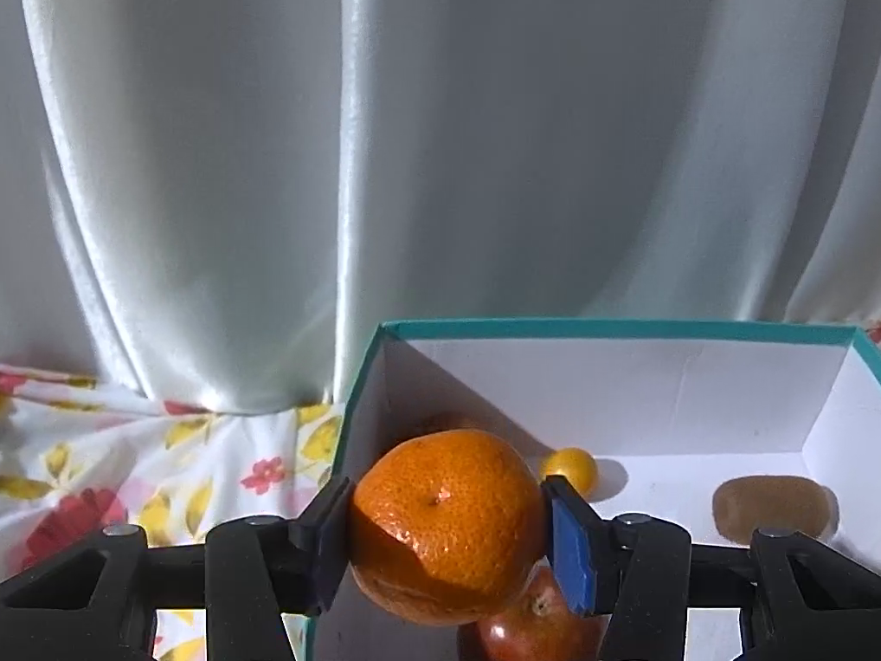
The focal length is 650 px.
(1) Suppose the kiwi was accidentally set down in the red fruit at pixel (534, 633)'s spot. To return it, should it go right or left in this view?
Solution: right
(2) Mirror the photo across its vertical centre line. From the red fruit at pixel (534, 633), which way is the kiwi now, right or left?
Solution: left
(3) If you swept your eyes up from the bottom edge of the picture, which of the red fruit at pixel (534, 633) or the kiwi would you come to first?
Solution: the red fruit
(4) A helper must lay a rope straight from the camera to one object. Which requires the shortest rope, the kiwi or the mandarin at pixel (443, 521)?
Solution: the mandarin
(5) If they were exactly equal in size, which would fill more of the frame: the mandarin at pixel (443, 521) or the kiwi?
Solution: the mandarin
(6) Would the horizontal pixel coordinate of the centre be smaller than that of the teal-rimmed box at pixel (616, 330)?
Solution: yes
